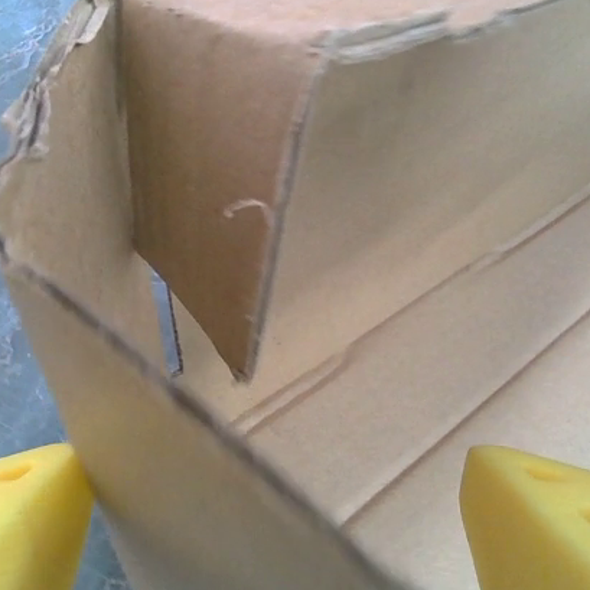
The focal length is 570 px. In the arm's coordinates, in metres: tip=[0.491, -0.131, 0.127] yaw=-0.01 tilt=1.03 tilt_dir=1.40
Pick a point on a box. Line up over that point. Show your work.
Box: at (380, 149)
Going straight down, the gripper lands at: (192, 541)
Error right in the picture ≈ 0.039 m
Error up in the picture ≈ 0.100 m
Picture right, in the arm's axes = (cos(yaw), sin(yaw)) = (cos(-0.01), sin(-0.01)) = (1.000, -0.010)
Picture up, in the arm's axes = (-sin(yaw), cos(yaw)) = (0.010, 1.000)
Move = error right × picture right + error up × picture up = 0.039 × (1.000, -0.010) + 0.100 × (0.010, 1.000) = (0.040, 0.100) m
Goal = tip + move = (0.491, -0.131) + (0.040, 0.100) = (0.531, -0.031) m
Length of the move = √(0.040² + 0.100²) = 0.108 m
Lined up before moving (within 0.02 m)? 0.108 ≥ 0.02, so no
